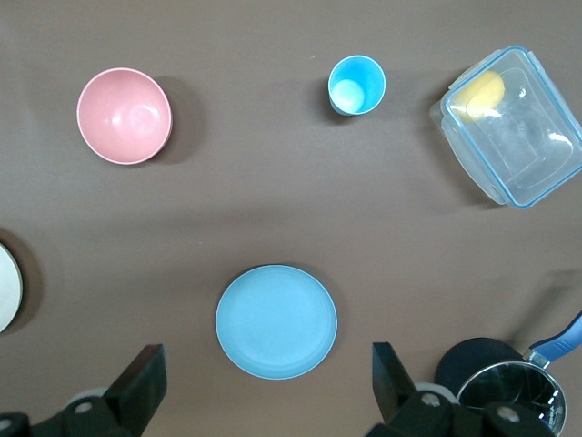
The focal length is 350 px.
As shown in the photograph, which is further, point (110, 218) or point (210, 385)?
point (210, 385)

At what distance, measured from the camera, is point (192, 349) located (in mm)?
611

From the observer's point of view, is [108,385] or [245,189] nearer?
[245,189]

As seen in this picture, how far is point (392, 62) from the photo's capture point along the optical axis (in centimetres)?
54.6

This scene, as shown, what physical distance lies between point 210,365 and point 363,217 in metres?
0.370

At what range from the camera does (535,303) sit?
1.961 ft

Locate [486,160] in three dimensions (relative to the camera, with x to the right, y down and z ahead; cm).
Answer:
(27.0, -8.3, 48.9)

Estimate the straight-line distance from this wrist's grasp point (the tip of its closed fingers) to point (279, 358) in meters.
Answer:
0.477

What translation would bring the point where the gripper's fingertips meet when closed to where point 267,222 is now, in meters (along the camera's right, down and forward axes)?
(-0.031, -0.055, 0.419)

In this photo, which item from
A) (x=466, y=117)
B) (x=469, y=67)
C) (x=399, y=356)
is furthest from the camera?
(x=399, y=356)

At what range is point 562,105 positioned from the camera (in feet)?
1.616

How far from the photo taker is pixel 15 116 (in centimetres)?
55.9

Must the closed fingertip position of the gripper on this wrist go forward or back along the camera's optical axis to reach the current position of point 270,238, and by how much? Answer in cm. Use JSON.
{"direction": "forward", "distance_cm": 42.2}

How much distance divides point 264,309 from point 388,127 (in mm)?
363

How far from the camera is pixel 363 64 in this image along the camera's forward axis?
1.664 feet

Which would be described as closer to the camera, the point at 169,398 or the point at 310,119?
the point at 310,119

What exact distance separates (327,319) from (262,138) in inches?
12.55

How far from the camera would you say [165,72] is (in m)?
0.550

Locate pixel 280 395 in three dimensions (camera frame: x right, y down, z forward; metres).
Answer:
(-0.023, 0.312, 0.623)

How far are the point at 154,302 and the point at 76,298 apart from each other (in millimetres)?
134

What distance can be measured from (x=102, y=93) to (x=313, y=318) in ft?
1.595

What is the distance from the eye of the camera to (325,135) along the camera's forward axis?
1.847 ft

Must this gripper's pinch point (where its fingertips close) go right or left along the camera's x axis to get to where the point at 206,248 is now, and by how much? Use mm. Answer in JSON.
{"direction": "left", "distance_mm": 134}

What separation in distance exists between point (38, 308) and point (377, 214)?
1.972 feet

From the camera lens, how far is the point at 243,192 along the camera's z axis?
57.6cm

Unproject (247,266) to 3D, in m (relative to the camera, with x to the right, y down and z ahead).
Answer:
(-0.076, 0.078, 0.592)

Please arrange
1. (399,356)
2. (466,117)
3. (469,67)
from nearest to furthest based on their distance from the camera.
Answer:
(466,117) → (469,67) → (399,356)
